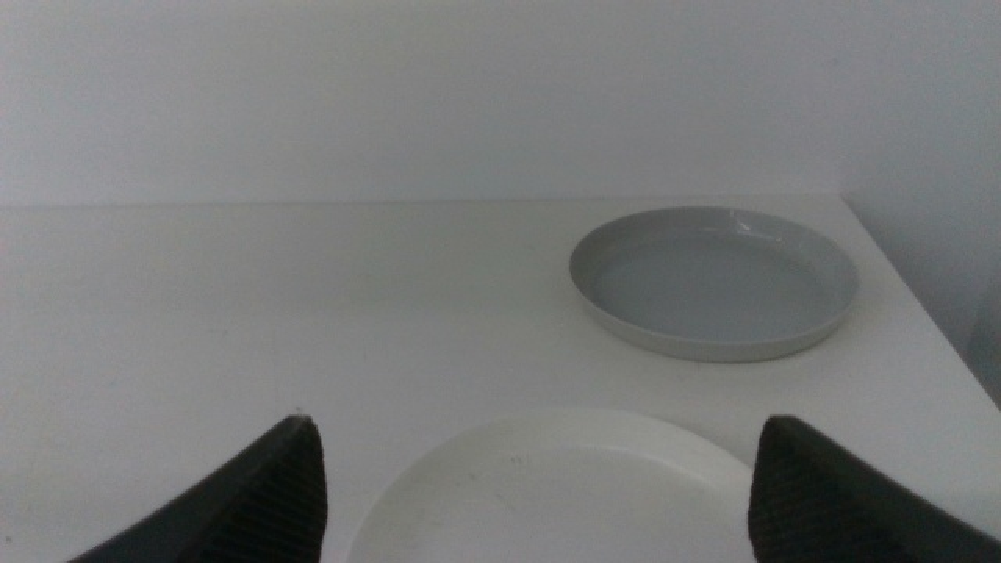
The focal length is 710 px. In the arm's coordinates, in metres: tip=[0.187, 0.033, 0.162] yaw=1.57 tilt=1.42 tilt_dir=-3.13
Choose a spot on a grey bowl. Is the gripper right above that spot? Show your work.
Grey bowl: at (712, 282)
Spot straight below the gripper: below the picture
Gap right in the picture ≈ 0.134 m
Gap up in the picture ≈ 0.346 m
Picture right, in the arm's axes = (cos(yaw), sin(yaw)) = (cos(1.57), sin(1.57)) = (0.001, 1.000)
Picture up, in the arm's axes = (-sin(yaw), cos(yaw)) = (-1.000, 0.001)
Move = gap right * picture right + gap up * picture up = 0.134 * (0.001, 1.000) + 0.346 * (-1.000, 0.001) = (-0.346, 0.134) m
Goal = tip + move = (0.187, 0.033) + (-0.346, 0.134) = (-0.159, 0.167) m
Length of the move = sqrt((-0.346)^2 + 0.134^2) = 0.371 m
Lined up (within 0.02 m)? 0.371 >= 0.02, so no
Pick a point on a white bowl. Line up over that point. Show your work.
White bowl: at (546, 488)
Spot straight below the gripper: below the picture
Gap right in the picture ≈ 0.009 m
Gap up in the picture ≈ 0.160 m
Picture right, in the arm's axes = (cos(yaw), sin(yaw)) = (cos(1.57), sin(1.57)) = (0.001, 1.000)
Picture up, in the arm's axes = (-sin(yaw), cos(yaw)) = (-1.000, 0.001)
Move = gap right * picture right + gap up * picture up = 0.009 * (0.001, 1.000) + 0.160 * (-1.000, 0.001) = (-0.160, 0.009) m
Goal = tip + move = (0.187, 0.033) + (-0.160, 0.009) = (0.027, 0.042) m
Length of the move = sqrt((-0.160)^2 + 0.009^2) = 0.160 m
Lined up before the move (within 0.02 m)? 0.160 >= 0.02, so no
